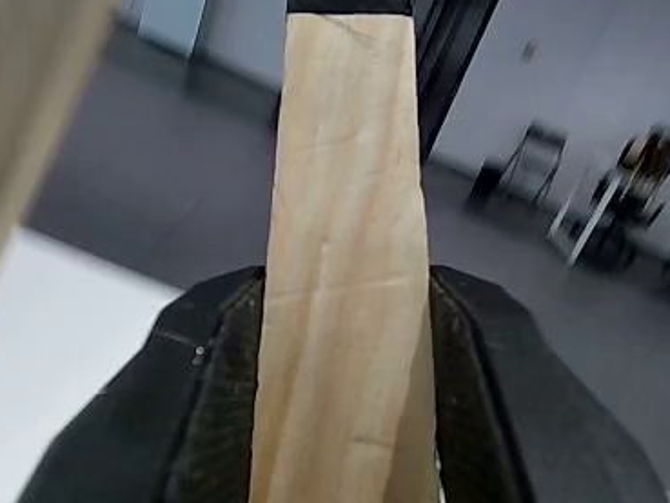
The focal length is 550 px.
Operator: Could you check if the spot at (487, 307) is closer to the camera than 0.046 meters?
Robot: No
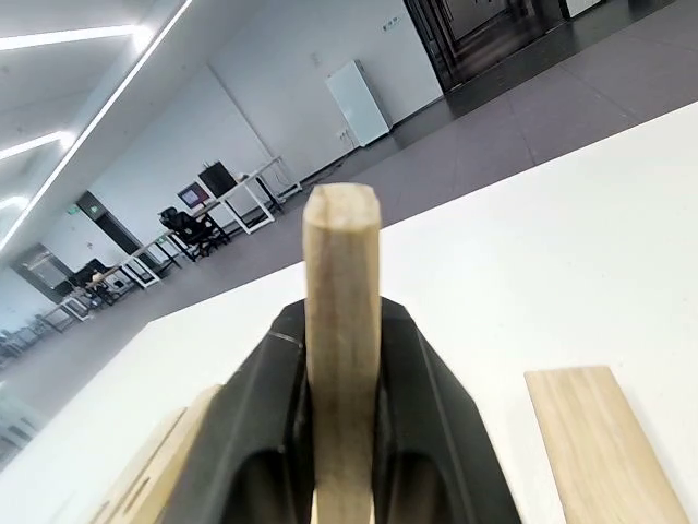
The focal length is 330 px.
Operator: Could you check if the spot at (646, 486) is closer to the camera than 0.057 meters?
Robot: No
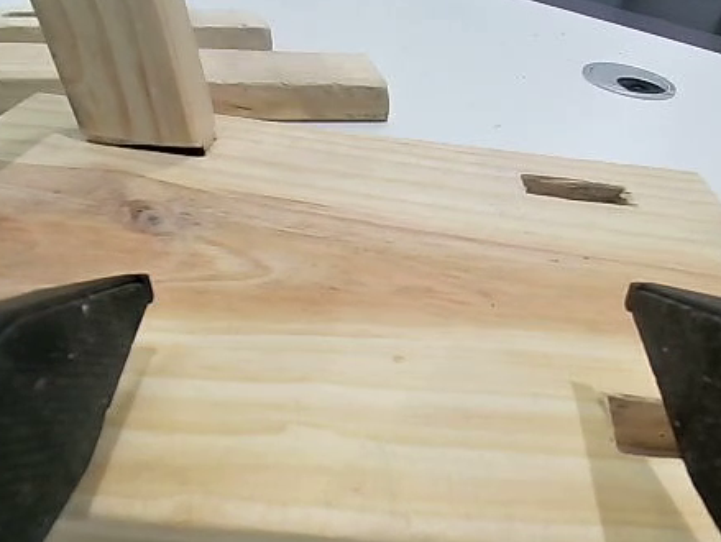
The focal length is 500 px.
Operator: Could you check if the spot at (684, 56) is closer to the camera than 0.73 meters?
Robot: Yes
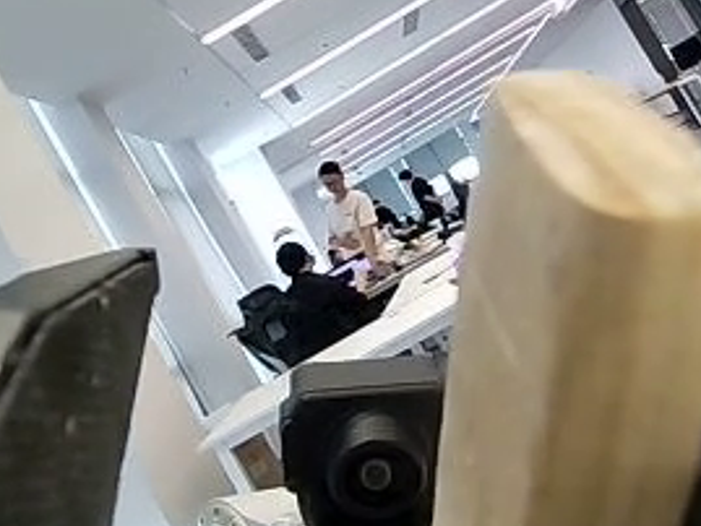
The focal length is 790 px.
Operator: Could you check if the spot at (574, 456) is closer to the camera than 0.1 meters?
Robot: Yes
